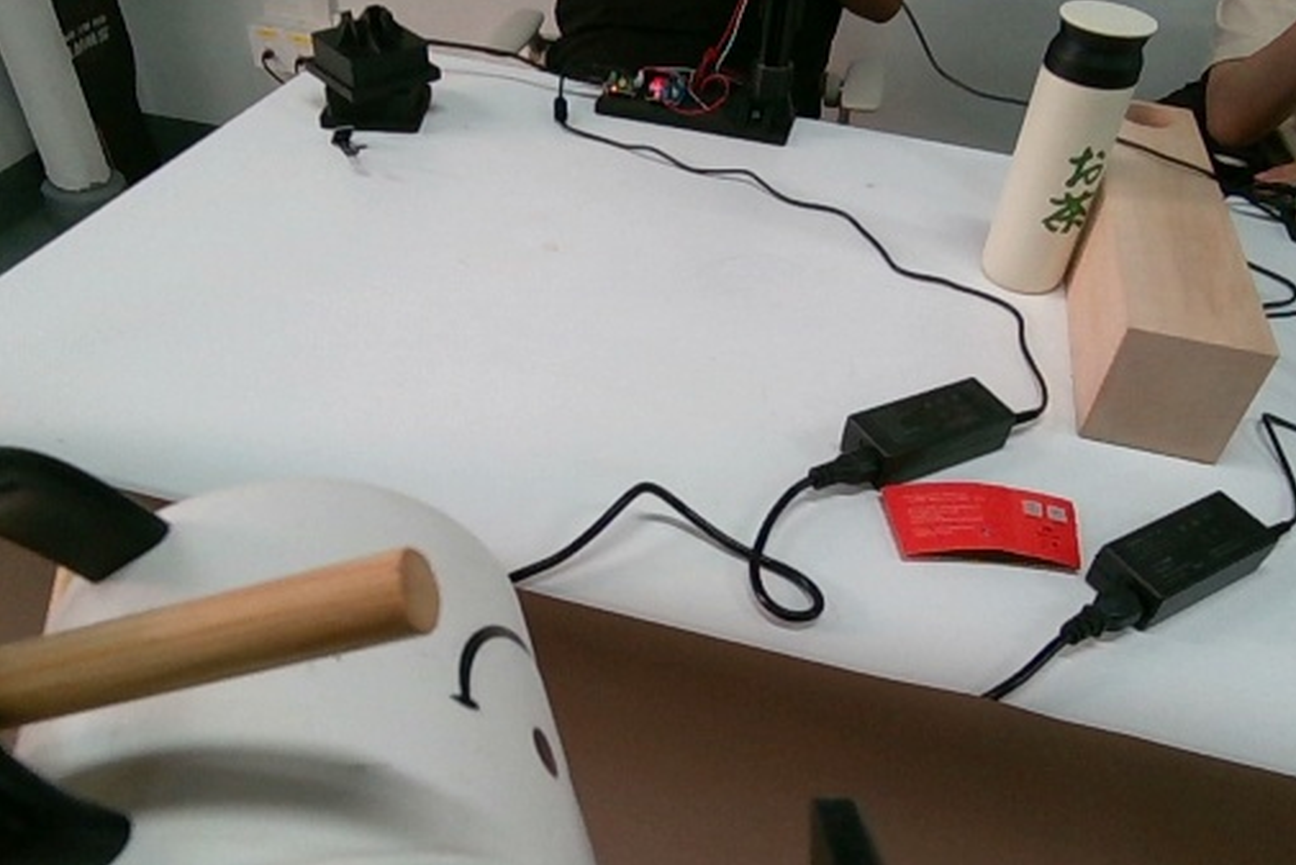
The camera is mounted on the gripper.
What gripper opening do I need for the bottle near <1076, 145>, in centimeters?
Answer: My estimate is 6.6 cm.
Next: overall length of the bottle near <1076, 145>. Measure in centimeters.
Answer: 22.0 cm or so.
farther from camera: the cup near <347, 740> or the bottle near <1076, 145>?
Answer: The bottle is the farther one.
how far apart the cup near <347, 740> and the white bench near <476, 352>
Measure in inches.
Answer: Roughly 22.9 in in a straight line.
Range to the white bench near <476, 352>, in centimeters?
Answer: Close to 69.9 cm.
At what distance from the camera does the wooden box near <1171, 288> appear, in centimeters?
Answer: 65.9 cm.
